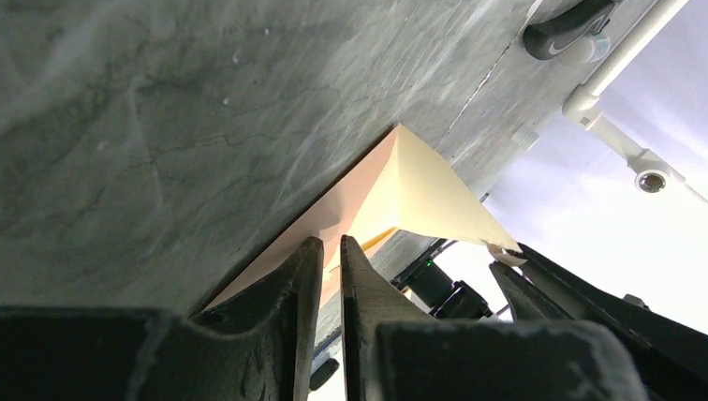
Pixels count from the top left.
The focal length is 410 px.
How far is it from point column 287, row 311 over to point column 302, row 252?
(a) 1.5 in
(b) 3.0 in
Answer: a
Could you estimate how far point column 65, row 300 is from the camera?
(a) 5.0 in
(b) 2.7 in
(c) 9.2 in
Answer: b
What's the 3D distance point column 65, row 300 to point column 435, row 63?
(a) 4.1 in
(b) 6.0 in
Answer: a
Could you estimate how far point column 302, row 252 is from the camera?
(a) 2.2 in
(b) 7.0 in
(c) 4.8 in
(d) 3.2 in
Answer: c
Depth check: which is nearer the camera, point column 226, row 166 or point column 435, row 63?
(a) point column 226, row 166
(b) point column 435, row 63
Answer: a
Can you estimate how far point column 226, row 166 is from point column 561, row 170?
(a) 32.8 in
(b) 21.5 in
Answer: a
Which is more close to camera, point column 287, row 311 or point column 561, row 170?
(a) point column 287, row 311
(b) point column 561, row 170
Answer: a
